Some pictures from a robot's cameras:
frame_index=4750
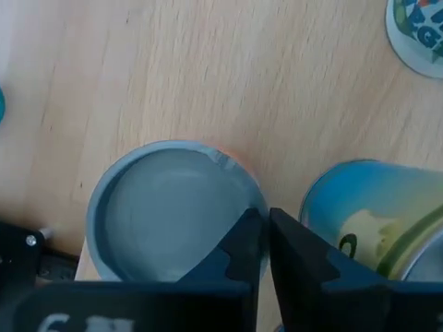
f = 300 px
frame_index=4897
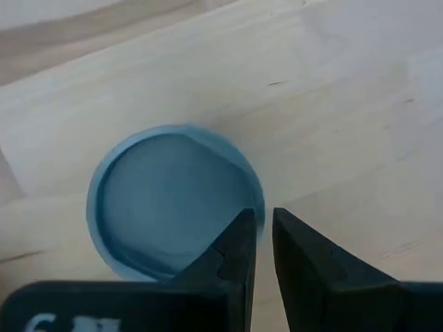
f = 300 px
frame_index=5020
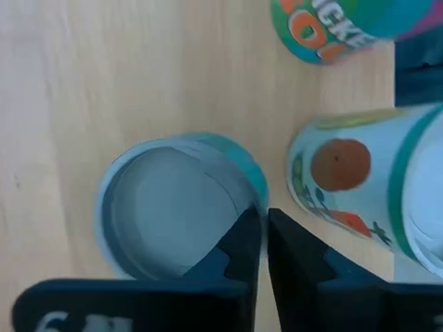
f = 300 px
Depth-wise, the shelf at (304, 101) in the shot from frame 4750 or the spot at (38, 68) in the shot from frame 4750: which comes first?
the shelf at (304, 101) in the shot from frame 4750
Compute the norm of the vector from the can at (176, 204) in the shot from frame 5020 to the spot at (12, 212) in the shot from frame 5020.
22.9 cm
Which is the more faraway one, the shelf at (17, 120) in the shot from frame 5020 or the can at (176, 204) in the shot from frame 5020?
the shelf
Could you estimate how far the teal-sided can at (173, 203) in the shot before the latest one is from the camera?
12.9 cm
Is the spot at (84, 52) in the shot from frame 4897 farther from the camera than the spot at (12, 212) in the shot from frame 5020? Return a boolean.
false
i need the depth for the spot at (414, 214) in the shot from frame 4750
7.3 cm
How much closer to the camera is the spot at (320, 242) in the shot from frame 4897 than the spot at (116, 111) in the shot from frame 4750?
23.2 cm
